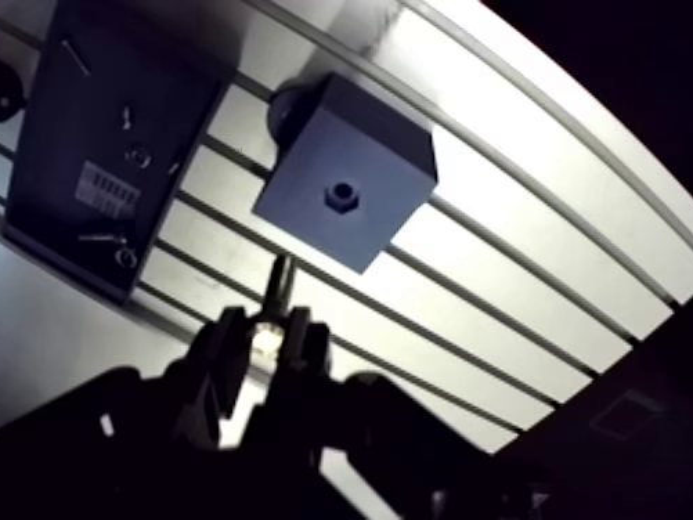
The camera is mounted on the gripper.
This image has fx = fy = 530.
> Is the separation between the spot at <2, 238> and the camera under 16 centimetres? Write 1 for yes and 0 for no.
0
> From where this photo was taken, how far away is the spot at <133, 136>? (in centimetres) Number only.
33.9
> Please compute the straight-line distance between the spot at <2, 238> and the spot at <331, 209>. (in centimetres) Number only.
31.7
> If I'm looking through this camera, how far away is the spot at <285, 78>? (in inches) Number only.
12.5
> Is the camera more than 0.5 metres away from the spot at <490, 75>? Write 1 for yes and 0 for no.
0
